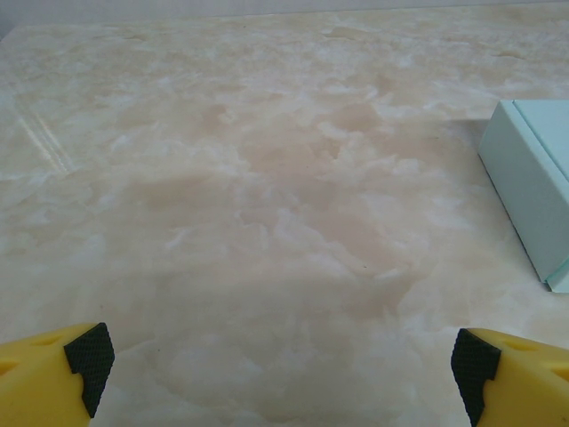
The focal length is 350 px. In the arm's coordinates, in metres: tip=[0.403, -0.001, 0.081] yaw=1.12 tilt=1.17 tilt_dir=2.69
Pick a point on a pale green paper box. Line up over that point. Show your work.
Pale green paper box: pixel (524, 146)
Where the gripper would land: (280, 405)
Error right in the picture ≈ 0.130 m
Error up in the picture ≈ 0.115 m
Picture right, in the arm's axes = (cos(yaw), sin(yaw)) = (cos(1.12), sin(1.12)) = (0.436, 0.900)
Picture up, in the arm's axes = (-sin(yaw), cos(yaw)) = (-0.900, 0.436)
Move = error right × picture right + error up × picture up = 0.130 × (0.436, 0.900) + 0.115 × (-0.900, 0.436) = (-0.047, 0.167) m
Target = tip + move = (0.403, -0.001) + (-0.047, 0.167) = (0.356, 0.166) m
Distance to move = √((-0.047)² + 0.167²) = 0.173 m
Lined up to begin with (within 0.02 m)? 0.173 ≥ 0.02, so no
